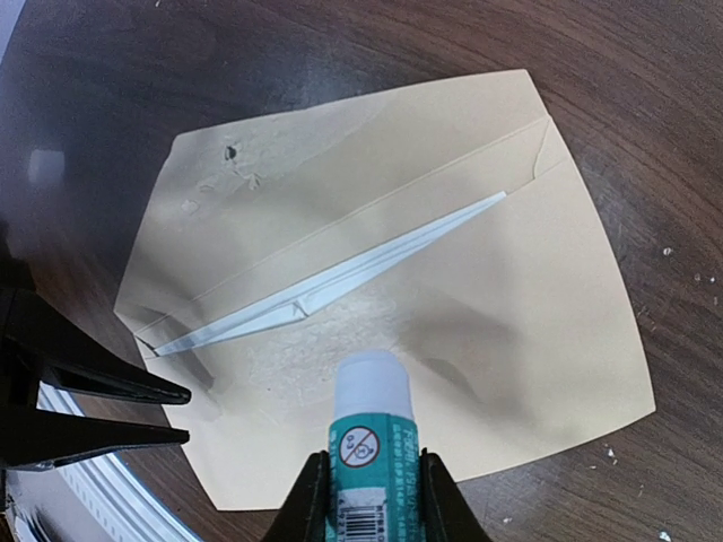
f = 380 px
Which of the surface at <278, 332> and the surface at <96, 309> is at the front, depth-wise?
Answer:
surface at <278, 332>
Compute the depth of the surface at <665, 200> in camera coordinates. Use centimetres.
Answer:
10.1
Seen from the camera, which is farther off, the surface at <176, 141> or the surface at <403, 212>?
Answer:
surface at <176, 141>
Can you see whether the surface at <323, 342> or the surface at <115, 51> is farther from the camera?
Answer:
surface at <115, 51>
